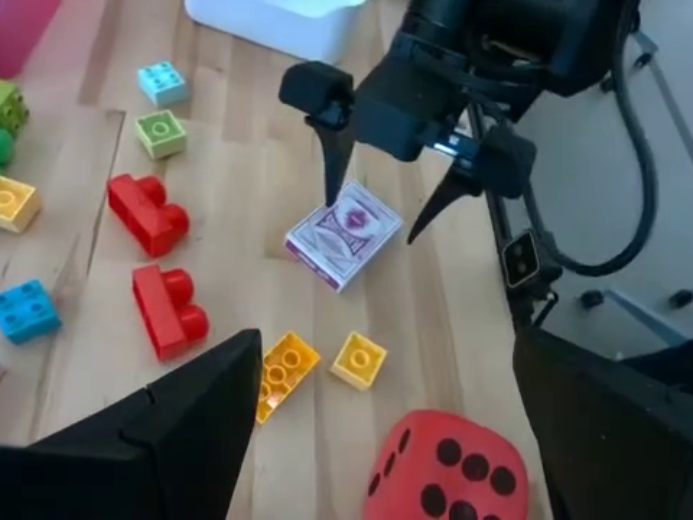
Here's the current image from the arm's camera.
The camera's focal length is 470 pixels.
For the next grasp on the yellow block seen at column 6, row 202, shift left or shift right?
left
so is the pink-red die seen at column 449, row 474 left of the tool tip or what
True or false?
false
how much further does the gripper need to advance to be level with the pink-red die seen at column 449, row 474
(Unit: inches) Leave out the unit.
4.8
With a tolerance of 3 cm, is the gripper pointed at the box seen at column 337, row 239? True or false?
false
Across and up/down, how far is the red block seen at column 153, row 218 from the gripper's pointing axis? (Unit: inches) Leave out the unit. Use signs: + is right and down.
-6.3, 1.3
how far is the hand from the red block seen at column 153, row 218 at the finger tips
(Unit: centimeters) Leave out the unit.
29.8
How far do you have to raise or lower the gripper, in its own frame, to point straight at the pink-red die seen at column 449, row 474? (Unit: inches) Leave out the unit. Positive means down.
6.2
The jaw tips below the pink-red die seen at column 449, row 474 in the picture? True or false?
false
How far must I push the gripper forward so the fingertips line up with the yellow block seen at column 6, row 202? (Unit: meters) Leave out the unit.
0.246
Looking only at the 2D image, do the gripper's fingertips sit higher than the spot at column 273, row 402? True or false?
true
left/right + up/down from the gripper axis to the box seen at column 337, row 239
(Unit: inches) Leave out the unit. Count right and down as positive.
-0.8, 2.4
